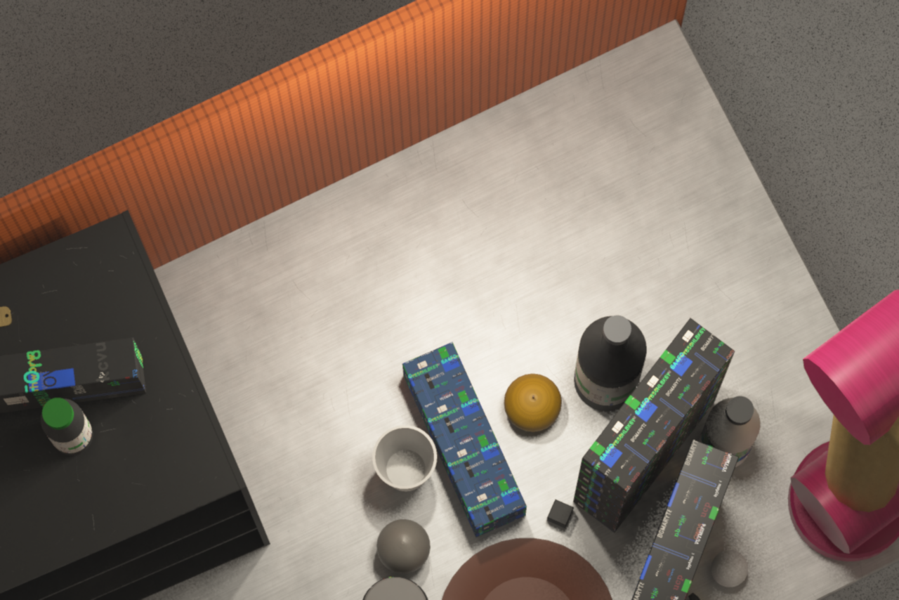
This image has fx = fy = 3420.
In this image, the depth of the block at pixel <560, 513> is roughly 3.9 metres.
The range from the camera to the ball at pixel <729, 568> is 3.9 metres.
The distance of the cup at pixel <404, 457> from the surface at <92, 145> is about 1.0 metres.
